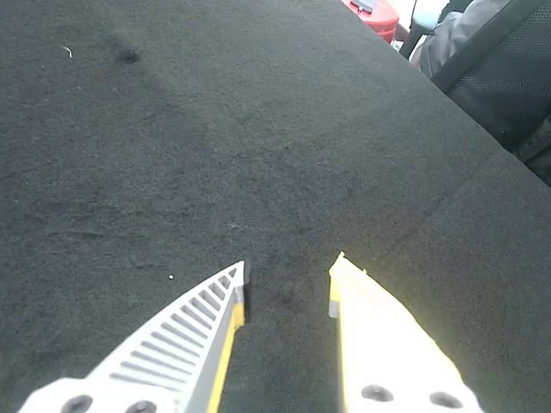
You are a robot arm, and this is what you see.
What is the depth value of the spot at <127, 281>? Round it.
21 cm.
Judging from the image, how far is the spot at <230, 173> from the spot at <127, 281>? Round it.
10 cm.
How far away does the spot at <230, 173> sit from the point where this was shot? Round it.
27 cm.
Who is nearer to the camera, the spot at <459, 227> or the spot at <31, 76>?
The spot at <31, 76>.
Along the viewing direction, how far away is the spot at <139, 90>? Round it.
28 cm.
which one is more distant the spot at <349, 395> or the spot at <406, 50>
The spot at <406, 50>.
